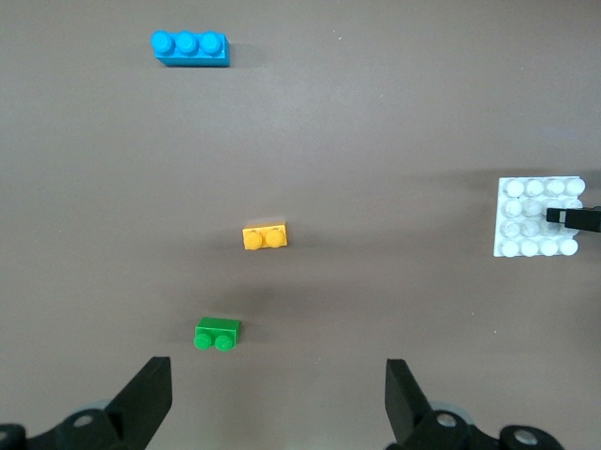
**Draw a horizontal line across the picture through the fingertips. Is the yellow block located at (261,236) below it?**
No

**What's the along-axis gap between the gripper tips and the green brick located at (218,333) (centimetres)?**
38.4 centimetres

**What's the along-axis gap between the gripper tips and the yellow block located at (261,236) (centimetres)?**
37.0 centimetres

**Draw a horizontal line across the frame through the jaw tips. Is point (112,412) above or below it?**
Below

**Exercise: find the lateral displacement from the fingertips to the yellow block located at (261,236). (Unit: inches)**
Left 2.0 inches

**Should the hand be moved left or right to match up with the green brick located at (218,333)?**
Left

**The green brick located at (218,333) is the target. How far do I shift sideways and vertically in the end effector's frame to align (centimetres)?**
Left 12.1 centimetres and down 13.3 centimetres

